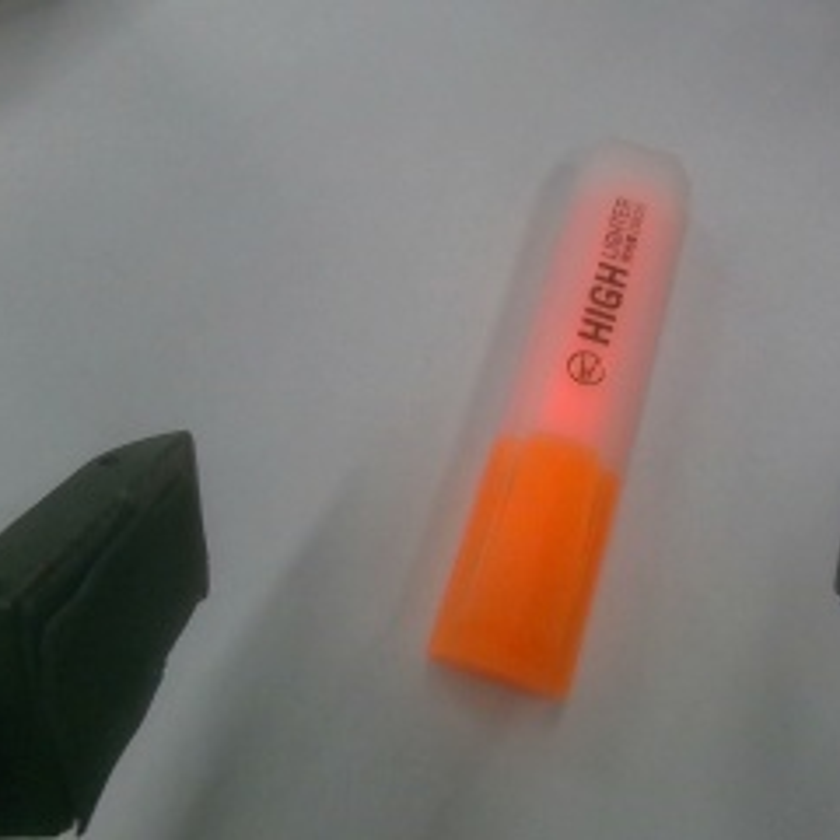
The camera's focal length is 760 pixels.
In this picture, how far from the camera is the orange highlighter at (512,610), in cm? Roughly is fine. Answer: Roughly 12 cm
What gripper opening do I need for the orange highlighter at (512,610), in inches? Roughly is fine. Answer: Roughly 1 in
